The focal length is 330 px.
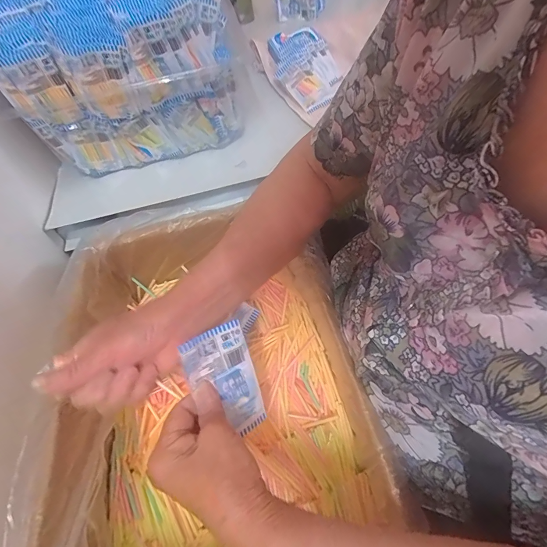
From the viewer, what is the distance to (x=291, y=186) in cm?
33.7

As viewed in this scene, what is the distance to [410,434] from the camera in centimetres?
26.4

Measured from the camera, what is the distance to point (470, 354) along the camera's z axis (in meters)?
0.194

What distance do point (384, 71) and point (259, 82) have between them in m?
0.495

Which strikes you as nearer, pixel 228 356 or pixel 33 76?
pixel 228 356

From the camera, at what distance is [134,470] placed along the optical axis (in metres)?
0.372

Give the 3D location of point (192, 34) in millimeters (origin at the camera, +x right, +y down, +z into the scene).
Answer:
(-100, -296, 411)

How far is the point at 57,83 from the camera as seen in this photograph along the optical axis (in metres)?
0.421

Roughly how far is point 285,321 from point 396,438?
0.670 ft

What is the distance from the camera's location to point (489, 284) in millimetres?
181

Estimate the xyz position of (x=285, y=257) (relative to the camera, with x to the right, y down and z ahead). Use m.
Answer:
(0.013, -0.017, 0.346)

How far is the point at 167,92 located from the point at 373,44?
1.034ft

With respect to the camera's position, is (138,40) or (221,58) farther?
(221,58)

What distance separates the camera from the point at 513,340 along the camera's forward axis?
0.568 feet

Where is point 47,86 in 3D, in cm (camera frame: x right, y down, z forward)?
(-28.3, -23.4, 41.4)

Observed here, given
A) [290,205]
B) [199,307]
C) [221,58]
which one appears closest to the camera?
[199,307]

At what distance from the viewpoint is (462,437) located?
0.242 meters

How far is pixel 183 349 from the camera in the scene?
0.283m

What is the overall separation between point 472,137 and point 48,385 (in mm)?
331

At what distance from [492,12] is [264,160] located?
60.4 centimetres

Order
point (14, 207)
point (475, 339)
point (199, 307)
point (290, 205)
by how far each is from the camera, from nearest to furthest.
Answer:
point (475, 339) → point (199, 307) → point (290, 205) → point (14, 207)

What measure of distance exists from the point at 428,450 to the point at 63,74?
0.564 m

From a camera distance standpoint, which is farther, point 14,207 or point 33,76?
point 14,207
